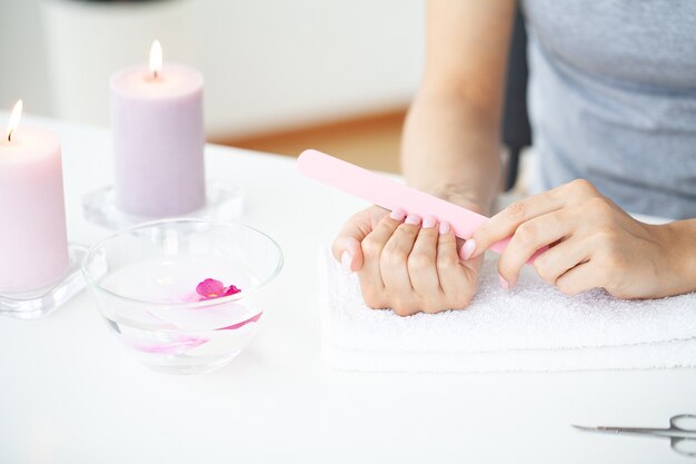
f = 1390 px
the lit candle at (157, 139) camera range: 1.02 m.
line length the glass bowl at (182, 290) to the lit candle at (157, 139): 0.15 m.
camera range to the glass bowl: 0.92 m.
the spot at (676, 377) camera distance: 0.89 m.
